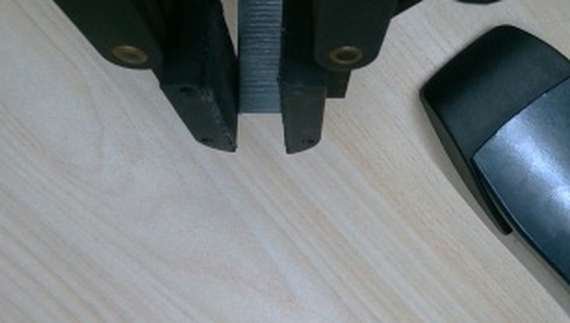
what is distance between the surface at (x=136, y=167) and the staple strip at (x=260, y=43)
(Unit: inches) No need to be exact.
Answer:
I'd say 3 in.
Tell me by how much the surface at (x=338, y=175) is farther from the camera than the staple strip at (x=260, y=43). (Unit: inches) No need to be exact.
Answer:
The gap is 2 in.
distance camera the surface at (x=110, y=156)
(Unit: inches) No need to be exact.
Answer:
The camera is 6 in from the surface at (x=110, y=156).
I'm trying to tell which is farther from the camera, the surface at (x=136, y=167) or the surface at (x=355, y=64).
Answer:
The surface at (x=136, y=167), by depth.
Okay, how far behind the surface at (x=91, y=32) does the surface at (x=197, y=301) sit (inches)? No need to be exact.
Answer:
It's 4 in deeper.
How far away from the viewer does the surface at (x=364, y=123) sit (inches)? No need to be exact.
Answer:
Close to 6 in.
